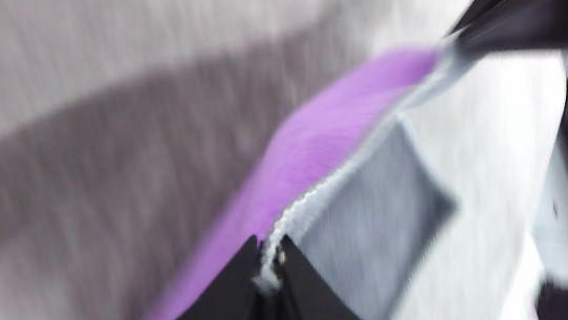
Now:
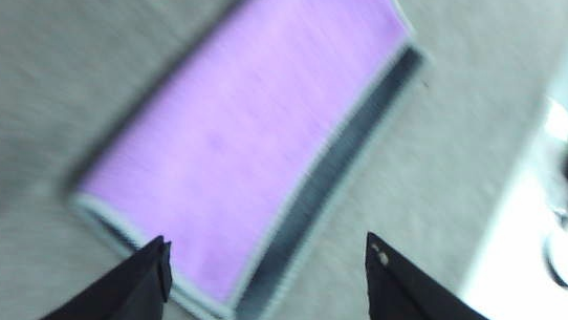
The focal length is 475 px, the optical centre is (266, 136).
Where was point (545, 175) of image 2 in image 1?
[524, 313]
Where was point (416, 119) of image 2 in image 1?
[439, 260]
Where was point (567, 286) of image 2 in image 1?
out of view
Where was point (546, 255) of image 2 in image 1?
out of view
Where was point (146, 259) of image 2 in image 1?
on the gripper
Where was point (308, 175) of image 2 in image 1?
out of view
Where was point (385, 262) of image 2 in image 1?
on the gripper
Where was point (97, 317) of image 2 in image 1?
on the gripper
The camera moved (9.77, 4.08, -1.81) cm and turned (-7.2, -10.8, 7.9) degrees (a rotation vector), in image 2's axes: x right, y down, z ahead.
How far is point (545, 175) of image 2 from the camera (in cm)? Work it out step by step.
In image 1: (524, 313)
Lens distortion: small
Without the rotation = (524, 313) rotated by (7.2, 10.8, -7.9) degrees = (663, 220)
Shift in x = 663 − 545 = 118 px
Pixels from centre = 663 − 266 = 397 px
Depth = (focal length × move right − pixels from centre × move ahead) / shift = (475 × 9.77 − 397 × (-1.81)) / 118 = (4640.75 − (-718.57)) / 118 = 5359.32 / 118 = 45.4 cm
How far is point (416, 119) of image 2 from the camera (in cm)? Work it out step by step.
In image 1: (439, 260)
Lens distortion: small
Without the rotation = (439, 260) rotated by (7.2, 10.8, -7.9) degrees = (557, 174)
Shift in x = 557 − 416 = 141 px
Pixels from centre = 557 − 266 = 291 px
Depth = (focal length × move right − pixels from centre × move ahead) / shift = (475 × 9.77 − 291 × (-1.81)) / 141 = (4640.75 − (-526.71)) / 141 = 5167.46 / 141 = 36.6 cm
